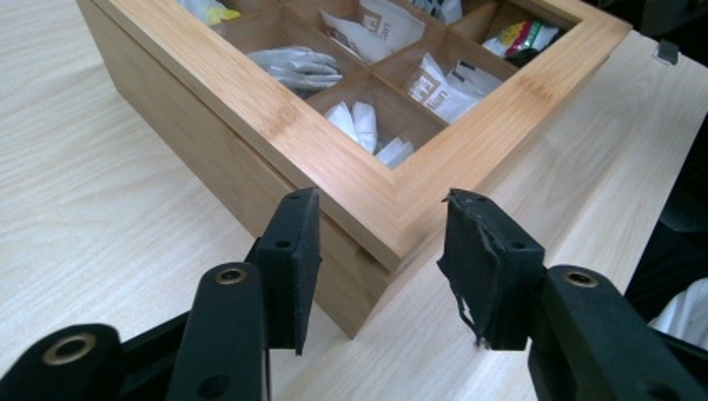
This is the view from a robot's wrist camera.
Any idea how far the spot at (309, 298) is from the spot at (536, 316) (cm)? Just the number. 4.9
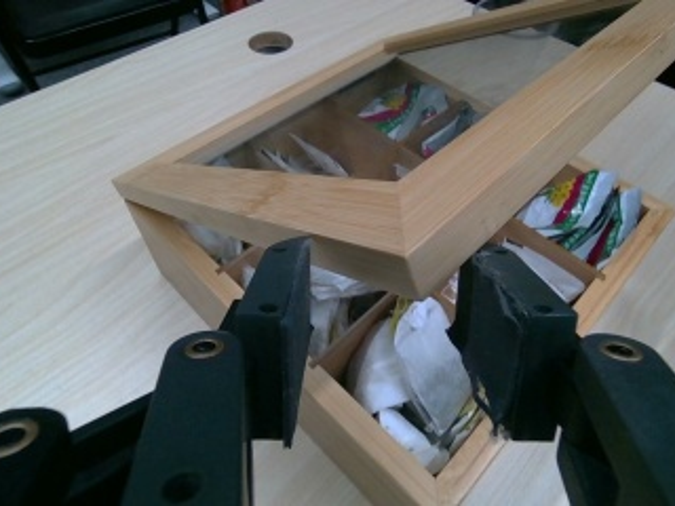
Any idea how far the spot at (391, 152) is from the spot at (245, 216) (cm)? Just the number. 15.7
